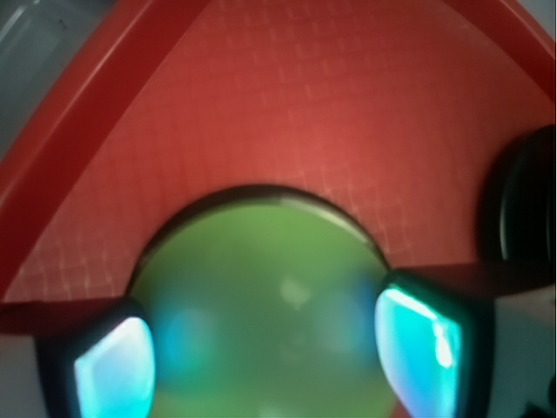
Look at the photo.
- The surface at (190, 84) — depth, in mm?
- 99mm
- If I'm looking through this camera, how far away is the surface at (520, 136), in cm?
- 10.4cm
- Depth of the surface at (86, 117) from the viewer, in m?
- 0.091m
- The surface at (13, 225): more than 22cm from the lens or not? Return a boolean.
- false
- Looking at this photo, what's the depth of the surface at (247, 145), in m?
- 0.099m
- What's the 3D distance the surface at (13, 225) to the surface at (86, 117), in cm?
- 4.3cm
